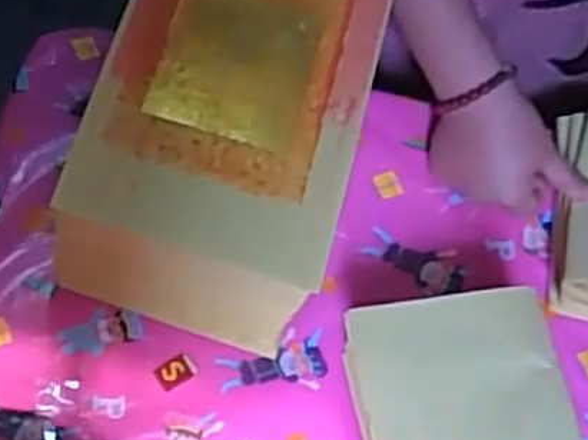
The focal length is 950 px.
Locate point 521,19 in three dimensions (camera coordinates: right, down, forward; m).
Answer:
(0.166, -0.149, 0.772)

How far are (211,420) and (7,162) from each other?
24.0 cm

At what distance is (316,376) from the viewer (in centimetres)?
66.2

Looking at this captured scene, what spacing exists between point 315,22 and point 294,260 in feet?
0.545

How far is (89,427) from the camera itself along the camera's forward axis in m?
0.610

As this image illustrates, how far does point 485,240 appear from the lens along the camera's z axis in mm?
735

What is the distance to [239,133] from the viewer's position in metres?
0.572

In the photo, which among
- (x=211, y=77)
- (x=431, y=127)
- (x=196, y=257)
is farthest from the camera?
(x=431, y=127)

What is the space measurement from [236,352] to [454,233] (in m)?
0.192

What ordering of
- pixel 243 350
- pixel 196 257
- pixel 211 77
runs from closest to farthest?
pixel 196 257 → pixel 211 77 → pixel 243 350

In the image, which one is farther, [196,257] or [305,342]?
[305,342]

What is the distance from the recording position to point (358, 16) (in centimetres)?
61.8

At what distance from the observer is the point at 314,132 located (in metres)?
0.581

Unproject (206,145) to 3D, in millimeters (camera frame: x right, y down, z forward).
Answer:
(-52, -44, 561)

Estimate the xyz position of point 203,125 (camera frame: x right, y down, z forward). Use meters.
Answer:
(-0.054, -0.056, 0.568)

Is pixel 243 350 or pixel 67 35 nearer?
pixel 243 350

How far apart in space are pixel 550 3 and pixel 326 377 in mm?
322

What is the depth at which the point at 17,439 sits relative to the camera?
0.594 meters

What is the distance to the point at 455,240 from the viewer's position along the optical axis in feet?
2.423

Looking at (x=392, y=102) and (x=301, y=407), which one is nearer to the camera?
(x=301, y=407)

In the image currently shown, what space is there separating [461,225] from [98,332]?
28.2 centimetres

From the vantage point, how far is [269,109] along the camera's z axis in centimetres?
58.3

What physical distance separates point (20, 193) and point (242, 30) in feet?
0.660
